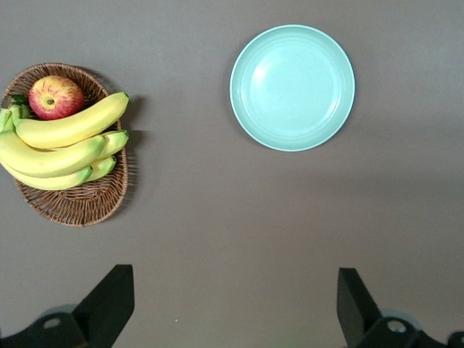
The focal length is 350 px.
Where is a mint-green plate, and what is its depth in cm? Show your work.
Pixel: (292, 85)
Opposite edges: (292, 25), (292, 151)
Apparent size = 151 - 25 = 126 px
Physical size ≈ 19.8 cm
Depth = focal length * physical size / apparent size = 350 * 19.8 / 126 = 55.0 cm
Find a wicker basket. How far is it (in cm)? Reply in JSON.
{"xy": [85, 205], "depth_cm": 61.8}
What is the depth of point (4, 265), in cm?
66.7
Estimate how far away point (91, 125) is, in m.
0.522
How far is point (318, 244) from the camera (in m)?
0.632
